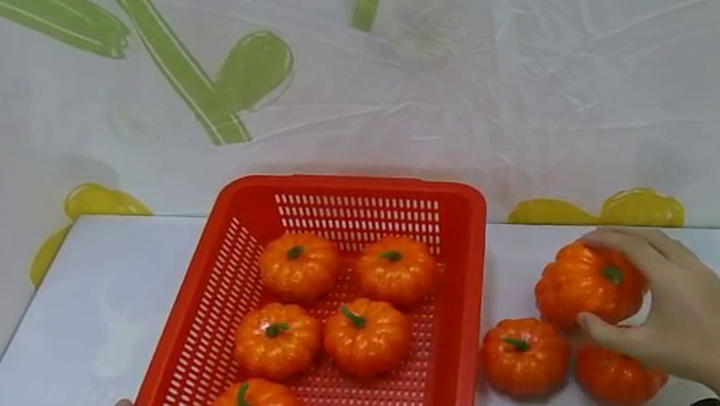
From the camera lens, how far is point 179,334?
0.566 meters

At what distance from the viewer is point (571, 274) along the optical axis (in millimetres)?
475

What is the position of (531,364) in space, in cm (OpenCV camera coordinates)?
(15.3, 16.0, 54.4)

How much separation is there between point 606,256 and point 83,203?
0.594 metres

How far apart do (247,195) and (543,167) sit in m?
0.306

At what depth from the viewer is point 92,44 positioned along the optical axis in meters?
0.636

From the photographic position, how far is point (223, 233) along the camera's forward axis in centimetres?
64.0

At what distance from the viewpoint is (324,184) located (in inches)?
26.25

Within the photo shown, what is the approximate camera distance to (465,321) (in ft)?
1.738

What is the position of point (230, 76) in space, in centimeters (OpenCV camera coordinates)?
(-11.5, -12.6, 63.8)

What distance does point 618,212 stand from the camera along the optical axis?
2.235ft

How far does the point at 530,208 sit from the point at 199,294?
0.357 m

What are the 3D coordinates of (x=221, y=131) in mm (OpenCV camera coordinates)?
(-135, -76, 691)

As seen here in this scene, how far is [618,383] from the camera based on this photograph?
53.1 centimetres

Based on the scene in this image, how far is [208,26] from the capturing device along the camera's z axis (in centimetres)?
60.5
